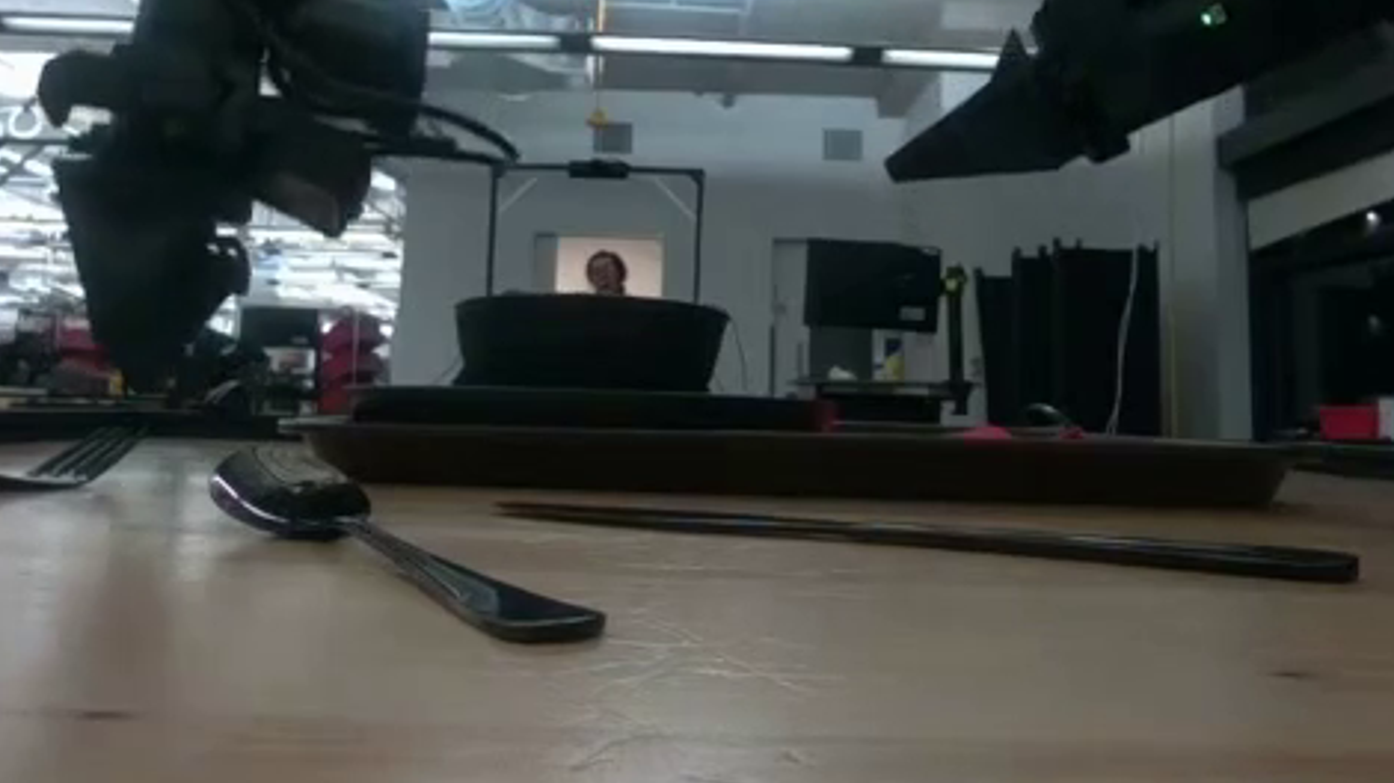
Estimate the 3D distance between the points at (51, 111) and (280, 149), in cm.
9.6
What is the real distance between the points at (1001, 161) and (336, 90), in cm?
31.8
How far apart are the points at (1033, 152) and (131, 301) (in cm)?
37.2
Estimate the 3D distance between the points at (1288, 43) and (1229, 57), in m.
0.023
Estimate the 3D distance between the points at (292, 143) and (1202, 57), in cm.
38.5
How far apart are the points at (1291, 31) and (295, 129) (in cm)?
41.7
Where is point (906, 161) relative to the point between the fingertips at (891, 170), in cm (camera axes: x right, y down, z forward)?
0.5, -0.3, -0.9
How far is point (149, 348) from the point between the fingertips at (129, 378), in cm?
2.9
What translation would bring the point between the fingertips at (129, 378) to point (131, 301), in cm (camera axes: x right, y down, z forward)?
1.1, -3.2, -1.8
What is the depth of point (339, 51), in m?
0.468
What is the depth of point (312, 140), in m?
0.439
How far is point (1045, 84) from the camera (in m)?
0.391
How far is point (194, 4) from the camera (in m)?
0.440
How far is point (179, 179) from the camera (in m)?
0.381
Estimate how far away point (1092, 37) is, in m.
0.332
